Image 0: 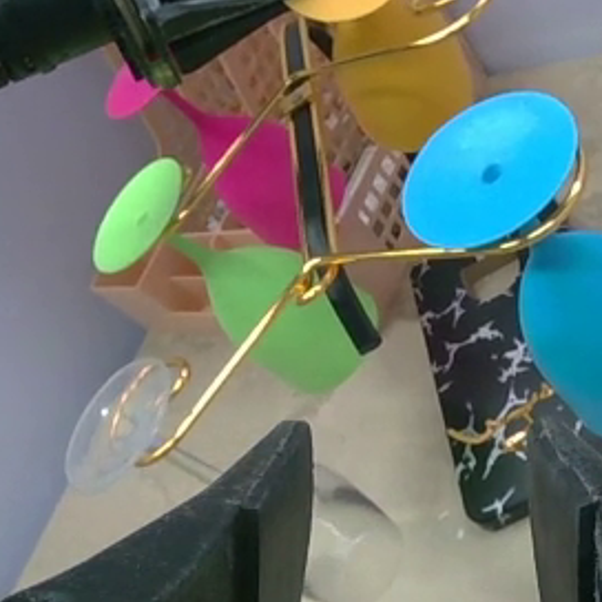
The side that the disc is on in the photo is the right.
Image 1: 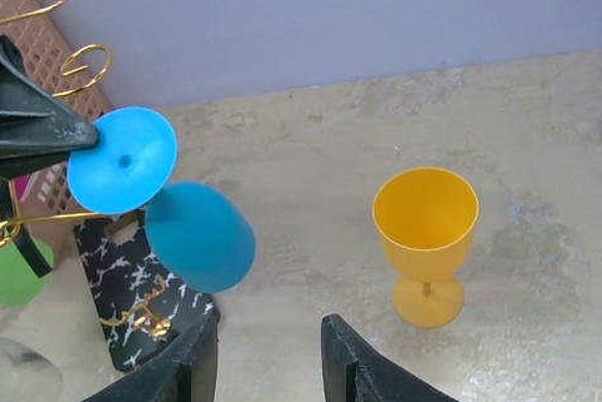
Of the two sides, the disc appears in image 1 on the left.
